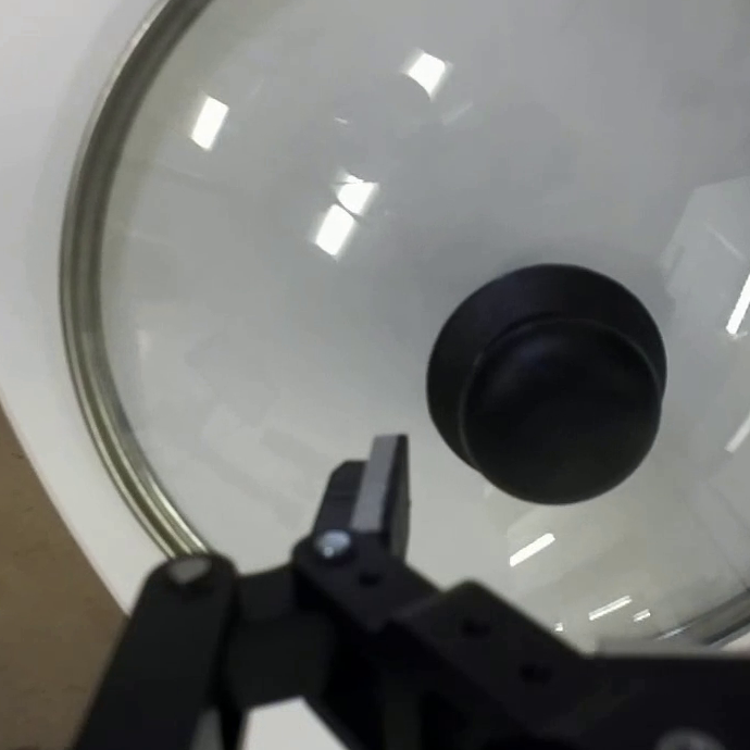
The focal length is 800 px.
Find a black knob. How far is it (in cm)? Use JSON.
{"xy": [547, 360], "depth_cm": 17.1}
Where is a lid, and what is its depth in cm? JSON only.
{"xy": [547, 224], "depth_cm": 22.5}
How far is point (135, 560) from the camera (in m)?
0.258
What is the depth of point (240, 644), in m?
0.104
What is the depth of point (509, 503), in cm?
26.1
